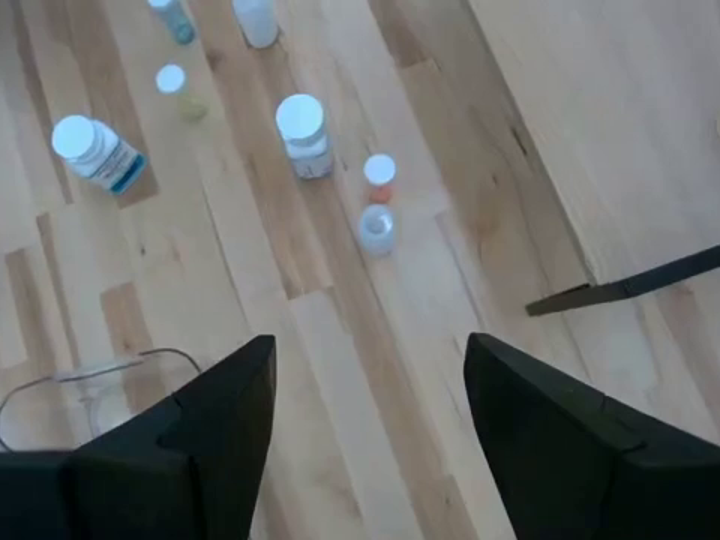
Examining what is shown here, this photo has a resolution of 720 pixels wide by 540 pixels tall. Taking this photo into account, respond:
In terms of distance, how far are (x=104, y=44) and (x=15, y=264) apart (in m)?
0.252

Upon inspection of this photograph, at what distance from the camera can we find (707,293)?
445mm

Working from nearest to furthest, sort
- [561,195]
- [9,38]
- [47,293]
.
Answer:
[561,195] → [47,293] → [9,38]

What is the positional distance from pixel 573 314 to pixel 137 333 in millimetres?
405

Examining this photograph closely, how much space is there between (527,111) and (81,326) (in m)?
0.434

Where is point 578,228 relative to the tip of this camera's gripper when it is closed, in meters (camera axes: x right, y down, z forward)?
(0.130, -0.044, 0.198)

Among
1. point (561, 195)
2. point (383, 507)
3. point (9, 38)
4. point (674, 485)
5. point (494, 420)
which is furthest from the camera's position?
point (9, 38)

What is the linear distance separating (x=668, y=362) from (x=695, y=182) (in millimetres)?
195

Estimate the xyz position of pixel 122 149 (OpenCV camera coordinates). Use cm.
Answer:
(-22.1, -11.2, 43.7)

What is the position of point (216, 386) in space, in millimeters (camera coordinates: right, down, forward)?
(-23, 19, 77)

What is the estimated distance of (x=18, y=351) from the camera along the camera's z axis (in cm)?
45.7

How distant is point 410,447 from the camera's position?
434 mm

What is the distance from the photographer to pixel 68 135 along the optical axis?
40.0cm

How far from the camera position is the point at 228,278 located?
1.514 feet

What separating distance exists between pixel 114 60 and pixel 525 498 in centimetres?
57.3

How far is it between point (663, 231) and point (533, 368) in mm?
267

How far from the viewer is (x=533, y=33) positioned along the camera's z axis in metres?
0.328

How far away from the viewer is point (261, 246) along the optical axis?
46.5 centimetres

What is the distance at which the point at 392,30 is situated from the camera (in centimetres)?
49.3

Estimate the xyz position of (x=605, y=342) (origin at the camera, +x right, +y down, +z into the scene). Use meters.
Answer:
(0.213, 0.064, 0.441)

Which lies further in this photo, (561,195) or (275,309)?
(275,309)

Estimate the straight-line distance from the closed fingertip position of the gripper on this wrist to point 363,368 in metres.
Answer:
0.343

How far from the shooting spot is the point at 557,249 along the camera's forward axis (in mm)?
455

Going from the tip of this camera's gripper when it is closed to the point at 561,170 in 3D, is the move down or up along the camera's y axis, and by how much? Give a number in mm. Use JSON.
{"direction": "up", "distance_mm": 81}

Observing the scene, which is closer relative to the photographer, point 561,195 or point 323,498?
point 561,195

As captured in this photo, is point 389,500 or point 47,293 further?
point 47,293

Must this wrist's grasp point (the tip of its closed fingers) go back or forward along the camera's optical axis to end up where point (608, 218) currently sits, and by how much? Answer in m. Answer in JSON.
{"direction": "forward", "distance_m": 0.198}
